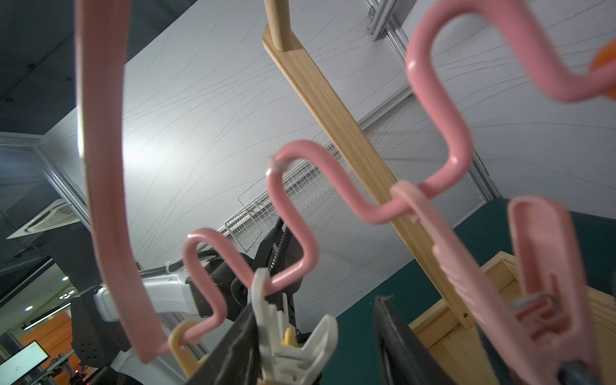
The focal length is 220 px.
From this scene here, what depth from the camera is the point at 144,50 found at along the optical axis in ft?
2.04

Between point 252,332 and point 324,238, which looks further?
point 324,238

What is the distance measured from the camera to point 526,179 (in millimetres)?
523

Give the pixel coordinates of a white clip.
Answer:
[286,367]

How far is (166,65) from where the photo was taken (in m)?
0.63

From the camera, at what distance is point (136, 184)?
2.174 ft

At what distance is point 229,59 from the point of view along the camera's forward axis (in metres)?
0.63

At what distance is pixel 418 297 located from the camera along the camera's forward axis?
51.0cm

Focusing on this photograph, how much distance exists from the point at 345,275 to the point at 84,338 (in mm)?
583

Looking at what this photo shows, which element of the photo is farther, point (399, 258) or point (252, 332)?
point (399, 258)

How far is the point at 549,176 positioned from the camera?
46.3 cm

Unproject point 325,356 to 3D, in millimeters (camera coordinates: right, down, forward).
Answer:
(5, 77, 105)

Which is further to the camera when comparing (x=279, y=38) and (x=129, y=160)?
(x=129, y=160)

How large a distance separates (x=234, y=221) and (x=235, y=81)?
392mm

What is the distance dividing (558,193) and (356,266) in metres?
0.51

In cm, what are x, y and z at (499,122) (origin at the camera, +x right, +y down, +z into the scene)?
(42.2, -14.0, 49.7)

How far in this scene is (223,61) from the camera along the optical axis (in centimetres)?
62.9

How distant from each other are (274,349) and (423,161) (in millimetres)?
682
